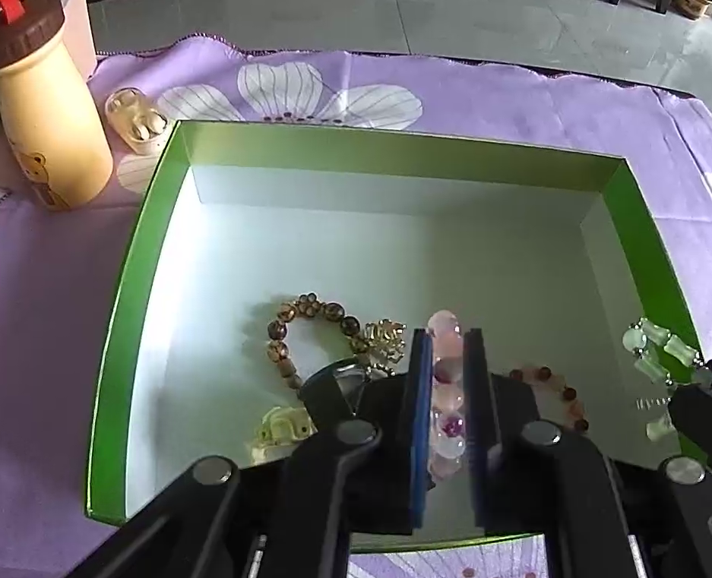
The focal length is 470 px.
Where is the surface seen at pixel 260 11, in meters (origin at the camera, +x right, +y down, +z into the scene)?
(-0.323, -0.811, 1.207)

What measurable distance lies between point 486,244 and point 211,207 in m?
0.183

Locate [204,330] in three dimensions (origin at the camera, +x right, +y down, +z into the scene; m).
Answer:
(-0.086, 0.025, 0.256)

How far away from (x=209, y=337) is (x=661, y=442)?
26.2 cm

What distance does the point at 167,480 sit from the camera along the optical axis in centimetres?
21.4

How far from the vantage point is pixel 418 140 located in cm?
24.6

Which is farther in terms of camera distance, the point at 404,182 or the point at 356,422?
the point at 404,182

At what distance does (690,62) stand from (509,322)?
1.924 m

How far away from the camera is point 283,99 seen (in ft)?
1.167

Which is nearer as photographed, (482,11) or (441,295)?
(441,295)

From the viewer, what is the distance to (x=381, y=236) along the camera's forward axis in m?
0.294

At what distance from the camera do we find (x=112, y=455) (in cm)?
17.0

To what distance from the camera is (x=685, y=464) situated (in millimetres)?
61

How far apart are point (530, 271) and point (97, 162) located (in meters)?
0.309

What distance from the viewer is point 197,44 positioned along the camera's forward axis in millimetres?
365

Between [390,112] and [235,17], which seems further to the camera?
[235,17]

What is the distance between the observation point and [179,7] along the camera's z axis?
47.27 inches

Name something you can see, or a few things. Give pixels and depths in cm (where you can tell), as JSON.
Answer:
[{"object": "pink bead bracelet", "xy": [449, 396]}, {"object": "cream bottle", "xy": [46, 115]}, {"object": "green box", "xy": [643, 243], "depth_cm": 23.2}, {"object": "gold charm", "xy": [388, 339], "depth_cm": 24.8}, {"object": "reddish bead bracelet", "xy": [555, 383]}, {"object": "brown bead bracelet", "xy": [293, 327]}]
